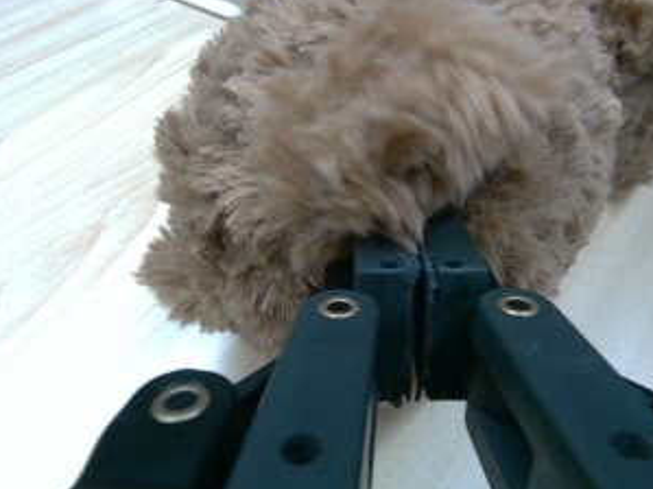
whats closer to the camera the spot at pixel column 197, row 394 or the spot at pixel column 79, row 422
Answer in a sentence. When the spot at pixel column 197, row 394 and the spot at pixel column 79, row 422 are compared by distance to the camera, the closer is the spot at pixel column 197, row 394.
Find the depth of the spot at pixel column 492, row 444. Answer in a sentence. The photo places the spot at pixel column 492, row 444 at a depth of 7.4 centimeters.
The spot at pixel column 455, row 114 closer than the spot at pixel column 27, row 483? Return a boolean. true
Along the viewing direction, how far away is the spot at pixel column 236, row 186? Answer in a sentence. Seen from the camera, the spot at pixel column 236, row 186 lies at a depth of 10.7 centimeters.
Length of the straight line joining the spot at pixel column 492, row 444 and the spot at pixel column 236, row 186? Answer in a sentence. The vector from the spot at pixel column 492, row 444 to the spot at pixel column 236, row 186 has a length of 7.3 centimeters.
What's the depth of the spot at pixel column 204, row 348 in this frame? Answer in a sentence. The z-distance from the camera to the spot at pixel column 204, row 348 is 20.3 centimeters.
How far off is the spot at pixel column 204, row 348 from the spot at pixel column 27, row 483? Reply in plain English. Straight-line distance, the spot at pixel column 27, row 483 to the spot at pixel column 204, row 348: 7.4 centimeters.
